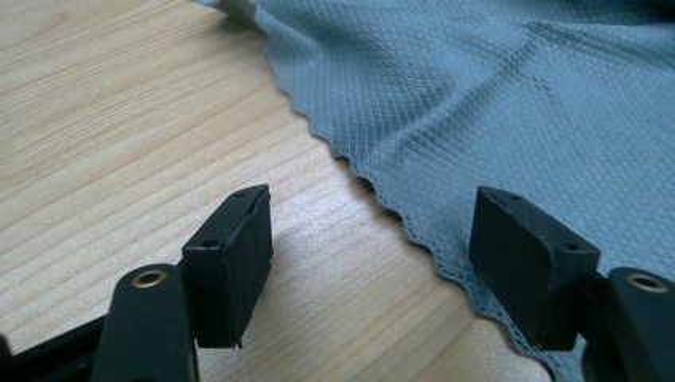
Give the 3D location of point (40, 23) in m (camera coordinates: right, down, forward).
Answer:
(-0.142, -0.080, 0.164)

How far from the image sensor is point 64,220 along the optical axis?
0.368 ft

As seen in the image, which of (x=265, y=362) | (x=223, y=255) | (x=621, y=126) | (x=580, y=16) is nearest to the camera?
(x=223, y=255)

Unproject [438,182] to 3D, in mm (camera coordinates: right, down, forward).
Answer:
(30, -3, 104)

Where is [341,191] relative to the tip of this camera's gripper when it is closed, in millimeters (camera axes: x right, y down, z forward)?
(-8, -7, 4)

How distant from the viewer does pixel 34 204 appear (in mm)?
115

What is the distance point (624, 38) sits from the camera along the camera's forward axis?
0.146m

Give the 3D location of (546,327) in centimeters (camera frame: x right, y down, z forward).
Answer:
(4.0, 2.6, 6.6)

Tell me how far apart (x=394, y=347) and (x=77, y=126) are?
0.458 ft

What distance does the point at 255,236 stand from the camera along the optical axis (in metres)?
0.082

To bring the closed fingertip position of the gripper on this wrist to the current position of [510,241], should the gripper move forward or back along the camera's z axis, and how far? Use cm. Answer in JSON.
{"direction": "back", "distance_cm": 3.8}

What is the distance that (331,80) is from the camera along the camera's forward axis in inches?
5.43

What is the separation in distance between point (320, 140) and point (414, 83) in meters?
0.039

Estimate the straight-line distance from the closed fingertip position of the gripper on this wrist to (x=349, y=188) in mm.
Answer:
11

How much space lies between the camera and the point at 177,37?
0.159m

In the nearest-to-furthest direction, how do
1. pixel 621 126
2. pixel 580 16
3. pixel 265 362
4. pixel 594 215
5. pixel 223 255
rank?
pixel 223 255
pixel 265 362
pixel 594 215
pixel 621 126
pixel 580 16

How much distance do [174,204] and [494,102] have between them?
12.0cm

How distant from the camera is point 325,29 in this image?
0.481 feet

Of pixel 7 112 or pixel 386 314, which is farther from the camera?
pixel 7 112

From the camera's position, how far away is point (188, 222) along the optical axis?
0.368 ft

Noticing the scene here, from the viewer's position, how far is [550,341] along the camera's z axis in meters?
0.067

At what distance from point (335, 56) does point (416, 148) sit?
6.2 cm

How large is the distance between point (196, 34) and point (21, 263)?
115 mm

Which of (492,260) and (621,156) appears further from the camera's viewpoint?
(621,156)

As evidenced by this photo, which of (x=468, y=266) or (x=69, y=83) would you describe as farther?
(x=69, y=83)

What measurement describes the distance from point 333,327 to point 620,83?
0.152 m

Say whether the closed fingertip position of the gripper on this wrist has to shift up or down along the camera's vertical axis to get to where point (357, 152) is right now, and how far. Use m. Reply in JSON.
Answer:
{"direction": "up", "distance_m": 0.020}
